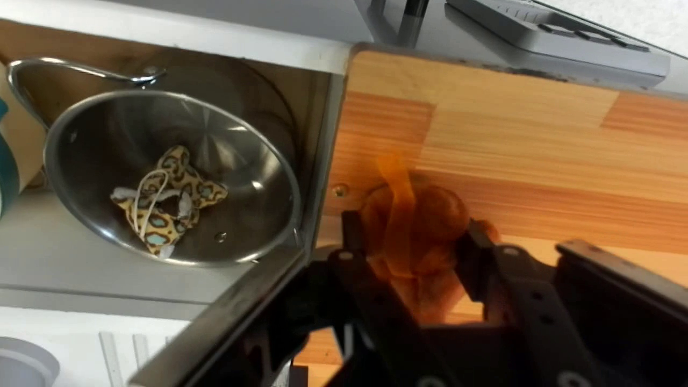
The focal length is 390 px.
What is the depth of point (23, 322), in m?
0.211
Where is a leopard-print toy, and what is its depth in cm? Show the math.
Pixel: (177, 199)
Endpoints: (132, 231), (195, 168)
Size in pixels = √((195 − 132)² + (231 − 168)²) = 89 px
Actual size ≈ 5.1 cm
Depth = focal length × actual size / size in pixels = 390 × 5.1 / 89 = 22.3 cm
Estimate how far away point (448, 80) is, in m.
0.135
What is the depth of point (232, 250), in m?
0.233
